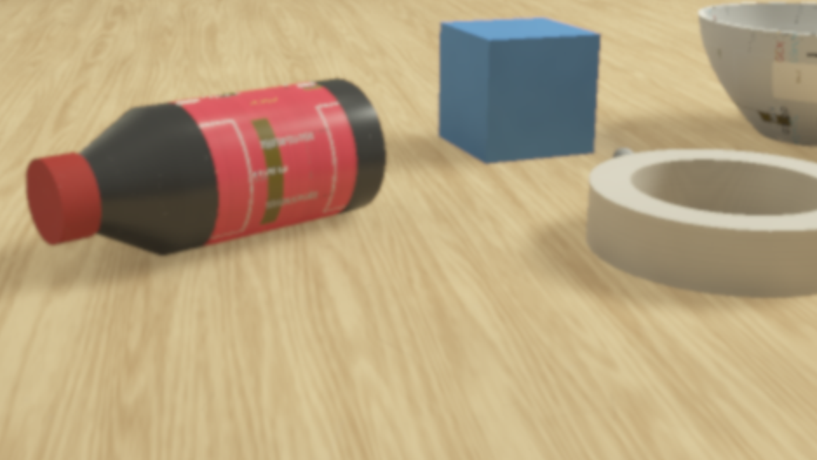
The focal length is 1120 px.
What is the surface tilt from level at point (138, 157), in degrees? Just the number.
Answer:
54
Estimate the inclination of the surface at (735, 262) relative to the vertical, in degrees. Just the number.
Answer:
0
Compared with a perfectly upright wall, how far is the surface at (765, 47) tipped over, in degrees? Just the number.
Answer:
12
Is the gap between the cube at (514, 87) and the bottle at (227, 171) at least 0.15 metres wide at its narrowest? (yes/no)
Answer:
No
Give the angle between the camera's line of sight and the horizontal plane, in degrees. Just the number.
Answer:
19
